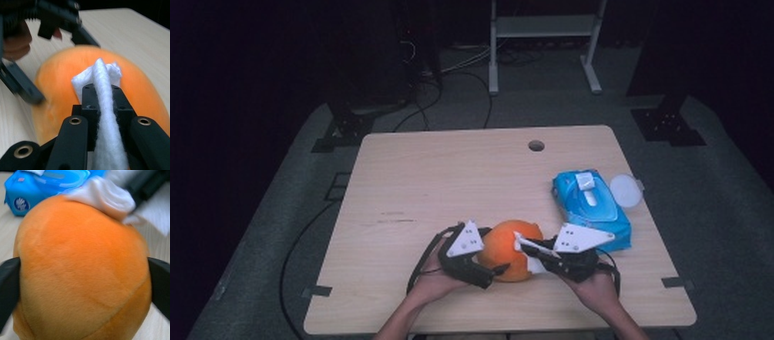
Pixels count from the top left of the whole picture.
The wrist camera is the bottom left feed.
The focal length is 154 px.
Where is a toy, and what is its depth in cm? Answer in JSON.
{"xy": [78, 276], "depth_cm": 7.2}
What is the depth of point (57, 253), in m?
0.08
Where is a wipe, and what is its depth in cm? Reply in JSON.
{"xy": [103, 197], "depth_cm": 9.6}
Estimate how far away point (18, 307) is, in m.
0.08
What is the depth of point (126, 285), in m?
0.07
